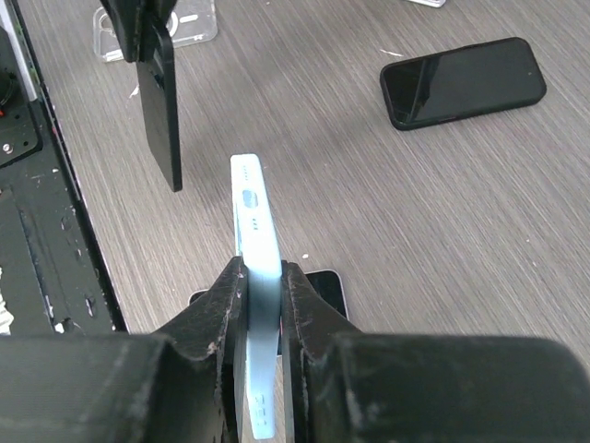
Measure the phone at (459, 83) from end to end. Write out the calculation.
Real span: about 15.5 cm
Endpoints: (384, 99), (539, 67)
Apparent span = sqrt((539 - 384)^2 + (99 - 67)^2) = 158 px
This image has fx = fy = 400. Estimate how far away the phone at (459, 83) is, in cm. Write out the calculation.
Depth = focal length * real span / apparent span = 400 * 15.5 / 158 = 39.2 cm
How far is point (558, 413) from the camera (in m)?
0.030
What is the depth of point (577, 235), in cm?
35.8
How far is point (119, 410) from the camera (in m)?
0.033
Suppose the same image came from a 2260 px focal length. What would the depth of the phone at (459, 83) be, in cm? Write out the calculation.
Depth = focal length * real span / apparent span = 2260 * 15.5 / 158 = 221.7 cm
